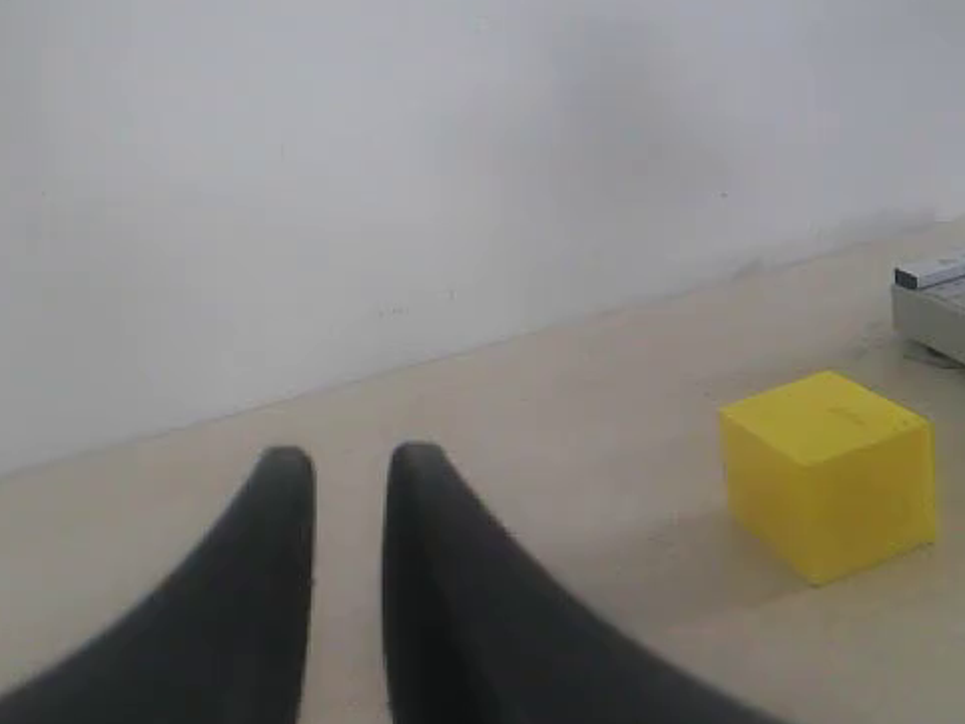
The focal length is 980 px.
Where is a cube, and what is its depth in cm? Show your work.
Pixel: (830, 473)
Edge pixels: (731, 508), (933, 441)
Span in pixels = √((933 - 731)² + (508 - 441)²) = 213 px
Actual span ≈ 9.1 cm
Depth = focal length × actual span / span in pixels = 980 × 9.1 / 213 = 41.9 cm
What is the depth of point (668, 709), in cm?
6.3
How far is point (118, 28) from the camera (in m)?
0.601
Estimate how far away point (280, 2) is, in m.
0.611
